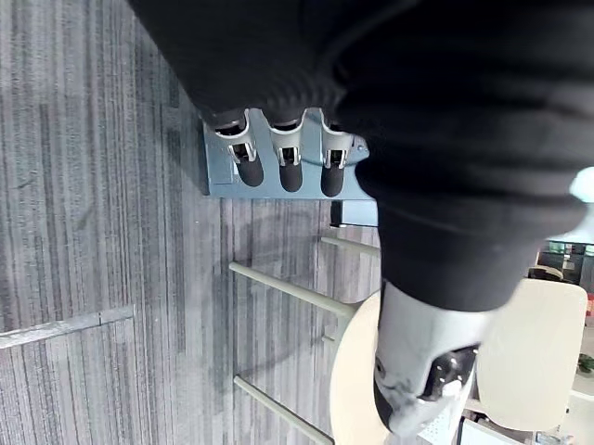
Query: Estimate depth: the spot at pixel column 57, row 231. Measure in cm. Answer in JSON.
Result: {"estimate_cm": 51.9}
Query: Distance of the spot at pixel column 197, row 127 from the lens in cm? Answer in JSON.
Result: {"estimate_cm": 68.8}
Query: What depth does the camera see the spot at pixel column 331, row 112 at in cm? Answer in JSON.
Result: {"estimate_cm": 6.4}
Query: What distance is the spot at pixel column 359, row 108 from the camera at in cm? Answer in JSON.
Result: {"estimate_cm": 5.2}
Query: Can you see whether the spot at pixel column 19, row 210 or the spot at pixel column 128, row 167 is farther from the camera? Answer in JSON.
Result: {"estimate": "spot at pixel column 128, row 167"}
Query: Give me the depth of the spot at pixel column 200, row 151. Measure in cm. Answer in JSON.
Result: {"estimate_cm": 70.1}
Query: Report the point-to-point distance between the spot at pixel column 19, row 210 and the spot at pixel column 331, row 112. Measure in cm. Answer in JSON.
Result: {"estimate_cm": 64.8}
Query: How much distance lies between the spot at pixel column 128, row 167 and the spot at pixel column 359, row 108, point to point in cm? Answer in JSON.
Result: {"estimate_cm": 67.0}
